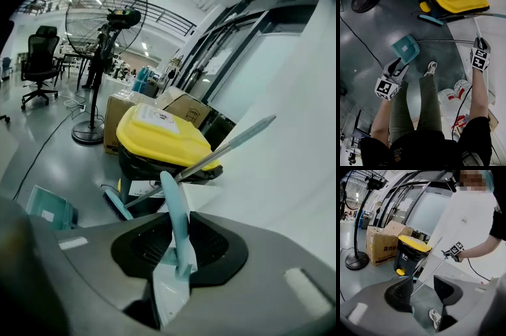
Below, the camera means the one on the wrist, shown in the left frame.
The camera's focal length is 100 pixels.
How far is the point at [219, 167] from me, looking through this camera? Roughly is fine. 33 centimeters
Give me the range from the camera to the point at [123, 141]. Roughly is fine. 24 centimeters
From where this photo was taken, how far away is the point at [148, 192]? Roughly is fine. 36 centimeters
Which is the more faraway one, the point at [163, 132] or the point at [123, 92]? the point at [123, 92]
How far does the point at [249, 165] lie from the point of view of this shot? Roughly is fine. 26 centimeters
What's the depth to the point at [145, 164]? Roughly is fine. 26 centimeters
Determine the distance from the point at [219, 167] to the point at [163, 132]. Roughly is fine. 23 centimeters
